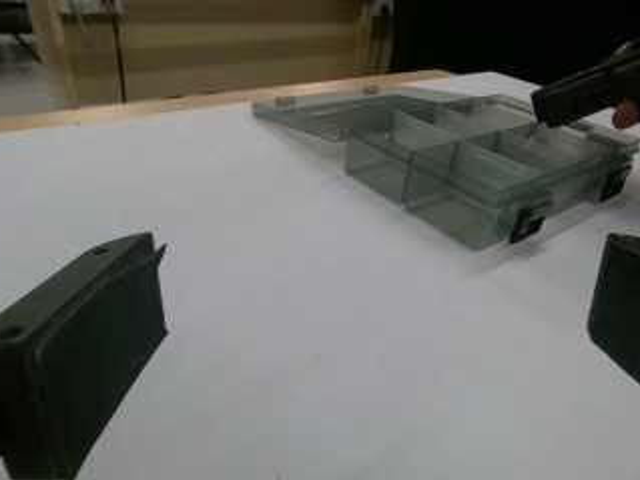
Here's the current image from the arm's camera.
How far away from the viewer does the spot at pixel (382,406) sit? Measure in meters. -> Somewhere near 0.167 m.
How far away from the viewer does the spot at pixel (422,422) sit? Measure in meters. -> Somewhere near 0.162 m.
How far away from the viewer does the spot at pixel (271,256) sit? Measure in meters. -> Somewhere near 0.241 m.
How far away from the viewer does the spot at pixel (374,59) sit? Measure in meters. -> Somewhere near 1.919 m.
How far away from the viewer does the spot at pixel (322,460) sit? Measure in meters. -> Somewhere near 0.147 m.
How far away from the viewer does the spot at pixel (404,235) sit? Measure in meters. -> Somewhere near 0.269 m.
